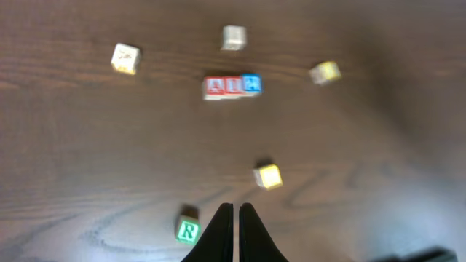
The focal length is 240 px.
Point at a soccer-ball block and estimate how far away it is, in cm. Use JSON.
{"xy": [324, 73], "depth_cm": 44.8}
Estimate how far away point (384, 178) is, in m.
0.492
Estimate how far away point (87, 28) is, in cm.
36.2
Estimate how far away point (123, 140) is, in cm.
35.6
